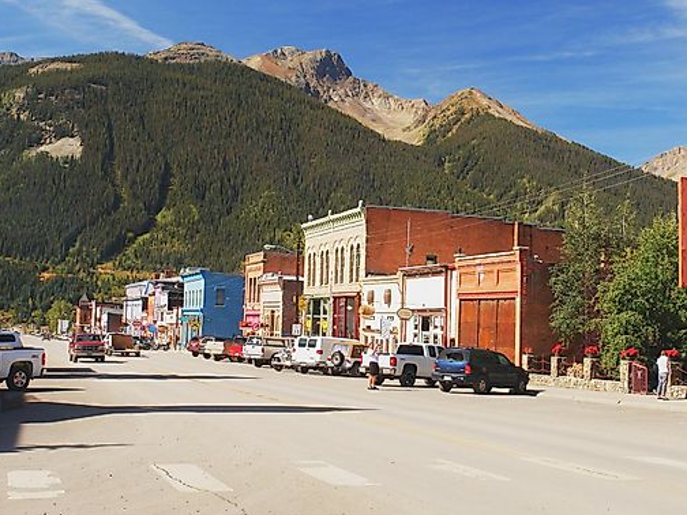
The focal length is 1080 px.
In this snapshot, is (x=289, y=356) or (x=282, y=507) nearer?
(x=282, y=507)

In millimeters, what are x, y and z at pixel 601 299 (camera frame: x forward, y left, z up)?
(49670, -12013, -1936)

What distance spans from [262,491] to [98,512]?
223cm

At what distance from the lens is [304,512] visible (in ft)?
37.1

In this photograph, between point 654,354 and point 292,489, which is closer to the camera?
point 292,489

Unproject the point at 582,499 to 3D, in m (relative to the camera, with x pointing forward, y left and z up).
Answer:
(12.52, -2.79, -2.82)

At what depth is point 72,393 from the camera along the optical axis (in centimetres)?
3309

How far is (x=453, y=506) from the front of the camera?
39.0 ft

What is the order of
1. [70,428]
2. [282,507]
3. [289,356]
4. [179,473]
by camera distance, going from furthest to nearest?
1. [289,356]
2. [70,428]
3. [179,473]
4. [282,507]

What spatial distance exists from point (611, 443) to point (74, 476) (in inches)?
418

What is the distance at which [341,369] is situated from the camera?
56.5 meters

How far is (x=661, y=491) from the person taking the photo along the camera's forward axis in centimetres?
1342

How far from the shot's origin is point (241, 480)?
13858 millimetres

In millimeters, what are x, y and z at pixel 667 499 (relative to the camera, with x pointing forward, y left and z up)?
(12705, -3842, -2871)

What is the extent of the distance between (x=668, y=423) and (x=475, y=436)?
27.5ft

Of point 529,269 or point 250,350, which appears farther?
point 250,350

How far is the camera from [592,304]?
168 feet

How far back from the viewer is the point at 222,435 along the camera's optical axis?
2001cm

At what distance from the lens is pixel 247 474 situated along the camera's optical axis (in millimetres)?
14382

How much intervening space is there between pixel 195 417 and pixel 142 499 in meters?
12.0

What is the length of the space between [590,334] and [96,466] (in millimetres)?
39876

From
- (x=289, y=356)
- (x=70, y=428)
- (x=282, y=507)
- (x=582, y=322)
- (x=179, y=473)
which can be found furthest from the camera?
(x=289, y=356)

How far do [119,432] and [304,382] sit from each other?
84.0ft
